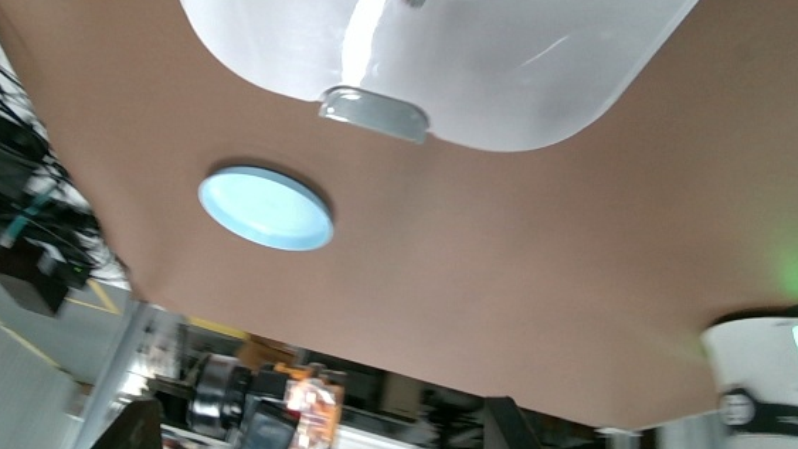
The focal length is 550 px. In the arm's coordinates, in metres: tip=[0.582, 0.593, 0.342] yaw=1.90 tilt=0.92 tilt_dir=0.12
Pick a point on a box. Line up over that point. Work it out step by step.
Box: at (468, 37)
Going straight down, the gripper lands at: (434, 13)
Gap right in the image ~ 0.019 m
Gap up in the image ~ -0.011 m
Image right, in the arm's axes = (cos(yaw), sin(yaw)) = (cos(1.90), sin(1.90)) = (-0.323, 0.946)
Image up, in the arm's axes = (-sin(yaw), cos(yaw)) = (-0.946, -0.323)
Move = gap right * image right + gap up * image up = 0.019 * (-0.323, 0.946) + (-0.011) * (-0.946, -0.323) = (0.004, 0.022) m
Target = tip + move = (0.582, 0.593) + (0.004, 0.022) = (0.586, 0.615) m
Distance to move = sqrt(0.004**2 + 0.022**2) = 0.022 m
Lined up before moving (within 0.02 m)? 0.022 >= 0.02, so no
